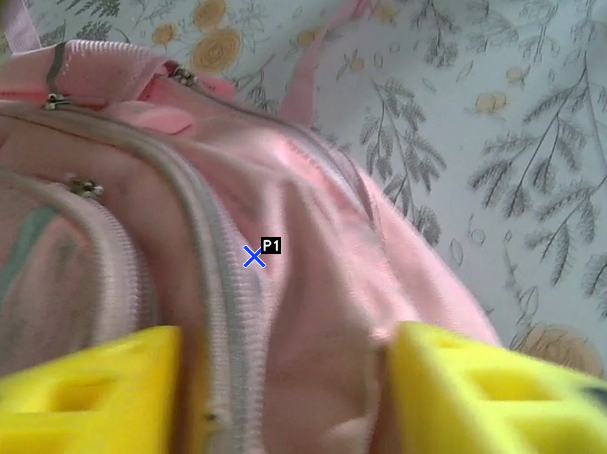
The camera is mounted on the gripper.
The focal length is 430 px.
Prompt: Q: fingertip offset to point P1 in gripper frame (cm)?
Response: 0.7 centimetres to the left, 1.4 centimetres up and 1.4 centimetres forward in the hand's frame.

